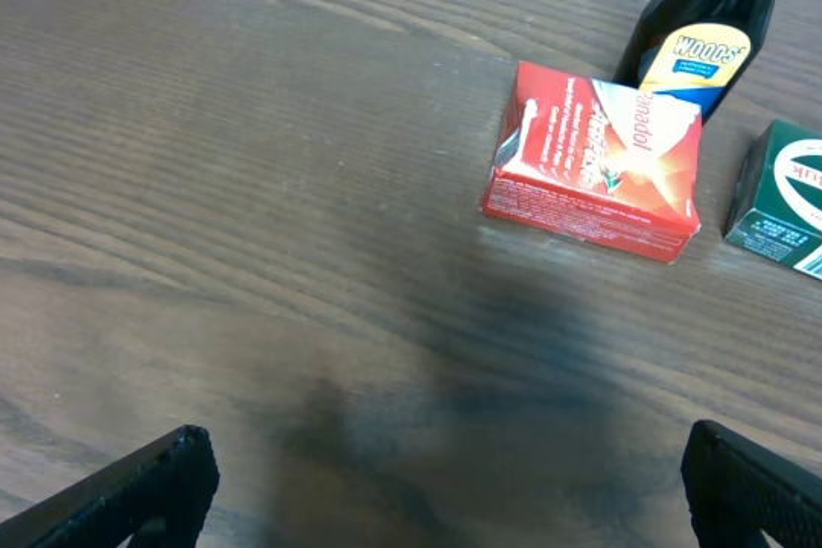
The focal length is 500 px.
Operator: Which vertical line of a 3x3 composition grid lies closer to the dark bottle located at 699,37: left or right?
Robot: right
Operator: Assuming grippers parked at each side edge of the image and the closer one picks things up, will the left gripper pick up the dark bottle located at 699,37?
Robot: no
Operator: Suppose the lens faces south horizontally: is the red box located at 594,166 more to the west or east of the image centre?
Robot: west
